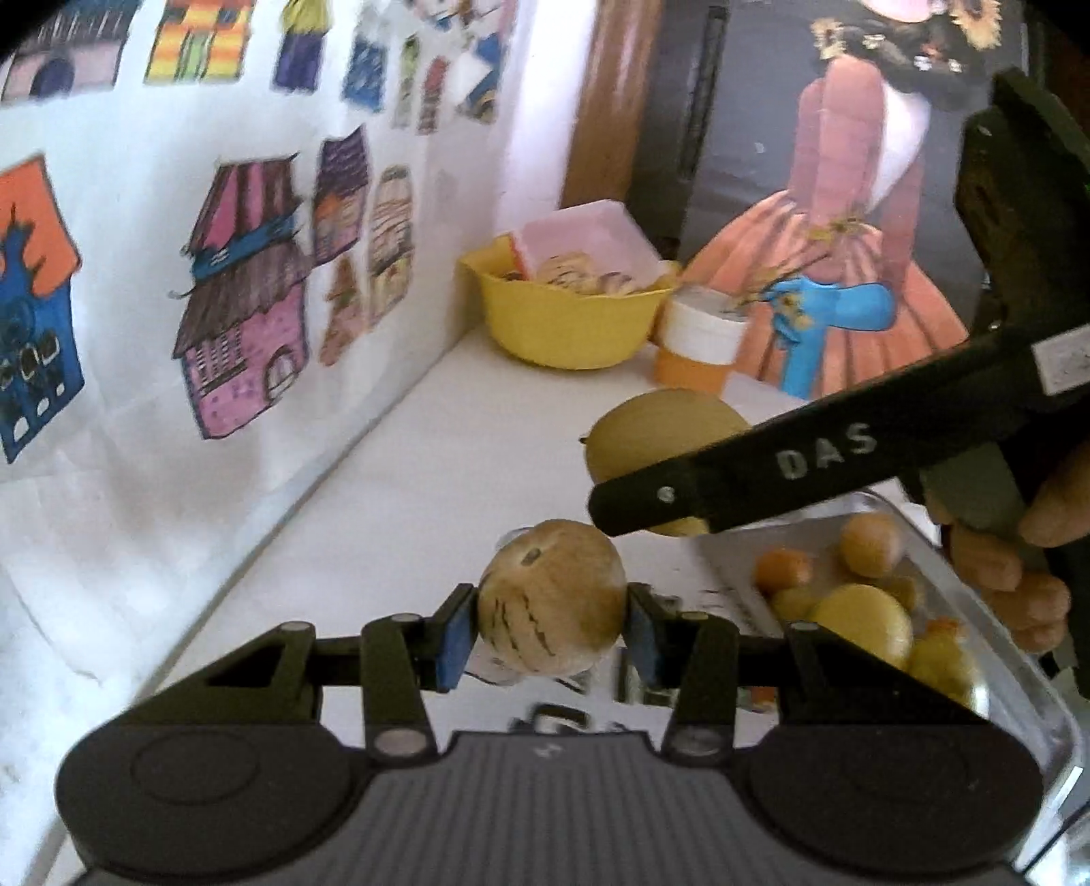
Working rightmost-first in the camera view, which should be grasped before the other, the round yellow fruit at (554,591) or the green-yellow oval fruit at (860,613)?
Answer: the green-yellow oval fruit
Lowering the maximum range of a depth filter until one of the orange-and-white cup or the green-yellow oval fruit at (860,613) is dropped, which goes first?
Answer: the orange-and-white cup
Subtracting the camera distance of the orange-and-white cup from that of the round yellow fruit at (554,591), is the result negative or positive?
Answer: negative
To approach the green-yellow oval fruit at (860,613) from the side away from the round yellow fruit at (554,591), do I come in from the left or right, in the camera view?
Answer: right
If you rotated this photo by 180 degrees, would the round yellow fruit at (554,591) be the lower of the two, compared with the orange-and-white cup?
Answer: no
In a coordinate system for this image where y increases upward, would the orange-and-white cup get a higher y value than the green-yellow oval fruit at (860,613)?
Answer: yes
